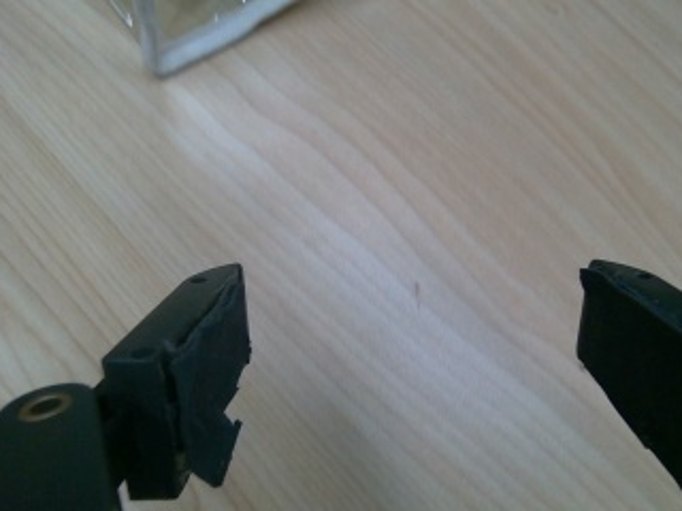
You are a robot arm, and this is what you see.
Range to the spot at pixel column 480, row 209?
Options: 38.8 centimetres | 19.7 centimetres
19.7 centimetres
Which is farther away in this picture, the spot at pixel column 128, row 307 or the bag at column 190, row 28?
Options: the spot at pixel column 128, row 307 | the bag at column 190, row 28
the bag at column 190, row 28
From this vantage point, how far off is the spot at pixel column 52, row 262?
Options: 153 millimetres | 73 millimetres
153 millimetres
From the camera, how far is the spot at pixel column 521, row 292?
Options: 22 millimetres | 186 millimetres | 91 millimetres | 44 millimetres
186 millimetres
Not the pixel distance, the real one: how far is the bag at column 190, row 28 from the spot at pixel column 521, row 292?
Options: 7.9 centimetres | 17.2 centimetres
17.2 centimetres
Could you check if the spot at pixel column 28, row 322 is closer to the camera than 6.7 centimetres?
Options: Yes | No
No
